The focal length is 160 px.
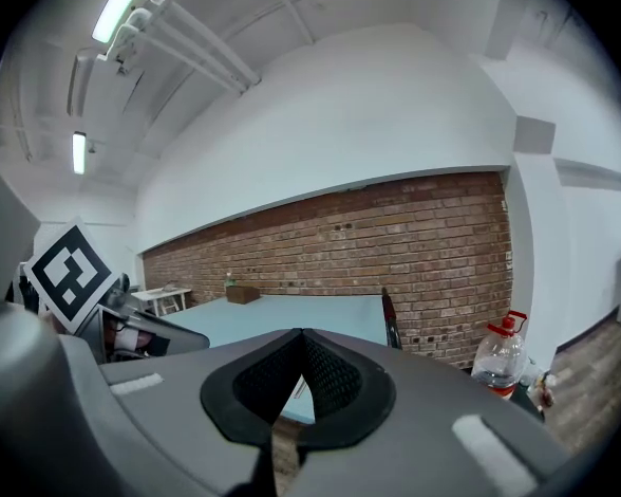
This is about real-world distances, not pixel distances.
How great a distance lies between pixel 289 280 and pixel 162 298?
155.3cm

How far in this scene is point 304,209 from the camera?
1079mm

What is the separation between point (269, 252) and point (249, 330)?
670 mm

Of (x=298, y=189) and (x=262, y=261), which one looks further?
(x=262, y=261)

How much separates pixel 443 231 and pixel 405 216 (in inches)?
9.48

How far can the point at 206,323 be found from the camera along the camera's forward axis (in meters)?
0.666

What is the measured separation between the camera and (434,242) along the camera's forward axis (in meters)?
0.792

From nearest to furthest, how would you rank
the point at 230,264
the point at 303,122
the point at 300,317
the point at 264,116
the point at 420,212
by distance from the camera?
the point at 300,317 → the point at 420,212 → the point at 303,122 → the point at 264,116 → the point at 230,264

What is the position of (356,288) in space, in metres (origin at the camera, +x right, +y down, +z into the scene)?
(0.287, 0.245, 0.957)

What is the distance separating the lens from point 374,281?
3.013 feet

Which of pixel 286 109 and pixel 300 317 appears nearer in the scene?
pixel 300 317

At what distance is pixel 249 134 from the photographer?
3.602ft

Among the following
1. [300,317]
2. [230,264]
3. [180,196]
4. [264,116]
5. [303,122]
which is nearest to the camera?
[300,317]

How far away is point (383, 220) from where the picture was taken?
89.8 centimetres

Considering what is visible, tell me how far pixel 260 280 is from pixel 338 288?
62.5 centimetres

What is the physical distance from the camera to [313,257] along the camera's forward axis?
3.480 ft

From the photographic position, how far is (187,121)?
1525mm

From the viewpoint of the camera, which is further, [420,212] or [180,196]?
[180,196]

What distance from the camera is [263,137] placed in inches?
41.21

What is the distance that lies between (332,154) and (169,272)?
2.631 m

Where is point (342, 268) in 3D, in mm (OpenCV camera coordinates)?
(203, 122, 989)

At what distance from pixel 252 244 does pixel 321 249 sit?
582mm

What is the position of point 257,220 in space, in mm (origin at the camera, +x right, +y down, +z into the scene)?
(-427, -227, 1230)
